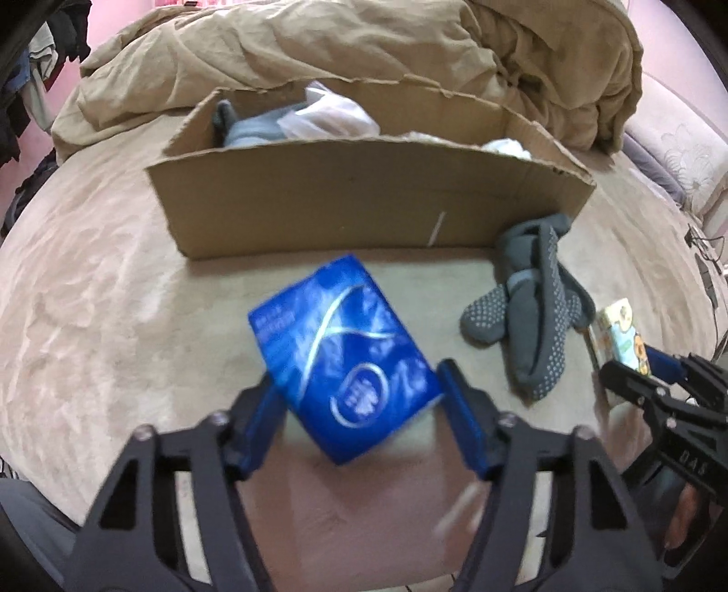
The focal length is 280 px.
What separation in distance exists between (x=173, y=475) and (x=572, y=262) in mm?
277

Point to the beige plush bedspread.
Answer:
(100, 292)

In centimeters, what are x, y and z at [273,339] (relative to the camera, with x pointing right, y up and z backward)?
(-3.5, -1.8, -10.7)

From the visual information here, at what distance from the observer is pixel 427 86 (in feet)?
0.569

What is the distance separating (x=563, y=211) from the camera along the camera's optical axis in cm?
13.9

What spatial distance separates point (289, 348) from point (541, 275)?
0.125 m

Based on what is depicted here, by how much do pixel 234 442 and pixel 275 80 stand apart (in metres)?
0.394

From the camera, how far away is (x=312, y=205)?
0.395 feet

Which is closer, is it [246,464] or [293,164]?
[246,464]

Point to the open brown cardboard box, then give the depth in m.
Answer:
(364, 196), 0.120 m

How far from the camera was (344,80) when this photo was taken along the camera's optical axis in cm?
16.4

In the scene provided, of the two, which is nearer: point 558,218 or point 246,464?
point 246,464

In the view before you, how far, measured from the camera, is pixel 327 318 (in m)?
0.108

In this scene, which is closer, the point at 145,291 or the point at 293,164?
the point at 293,164

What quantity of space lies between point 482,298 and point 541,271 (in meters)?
0.035

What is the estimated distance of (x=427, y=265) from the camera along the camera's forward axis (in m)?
0.154

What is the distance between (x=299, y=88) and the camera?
6.45 inches

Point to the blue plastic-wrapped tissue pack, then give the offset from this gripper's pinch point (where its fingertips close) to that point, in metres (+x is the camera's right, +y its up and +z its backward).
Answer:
[341, 360], offset (-0.007, 0.011, 0.030)

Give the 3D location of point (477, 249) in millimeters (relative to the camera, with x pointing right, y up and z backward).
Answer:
(73, 29, -165)

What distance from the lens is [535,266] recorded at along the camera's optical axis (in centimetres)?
12.8
